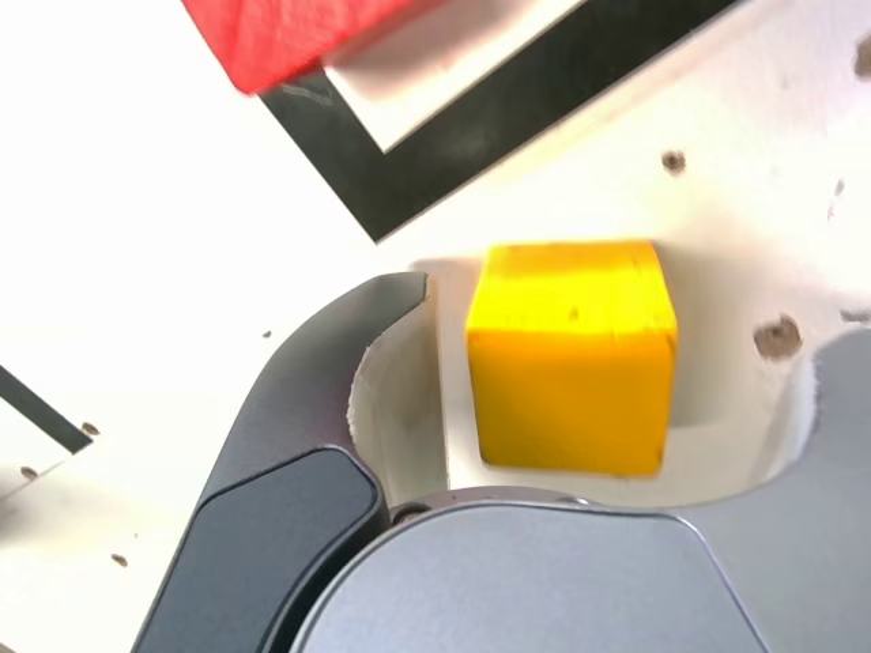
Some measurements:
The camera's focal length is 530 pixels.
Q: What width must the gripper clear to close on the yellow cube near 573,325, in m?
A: 0.039 m.
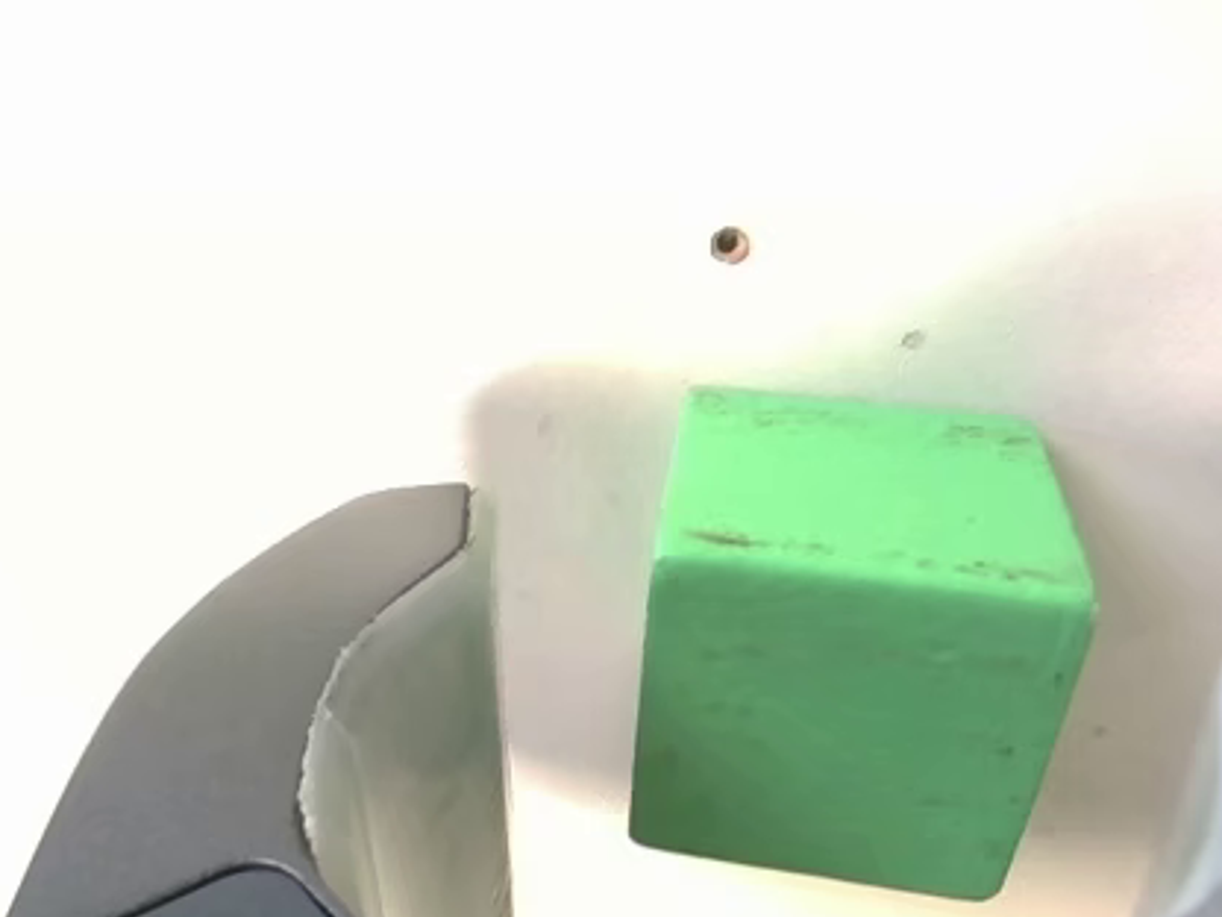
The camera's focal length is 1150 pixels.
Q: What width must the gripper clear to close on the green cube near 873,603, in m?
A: 0.036 m.
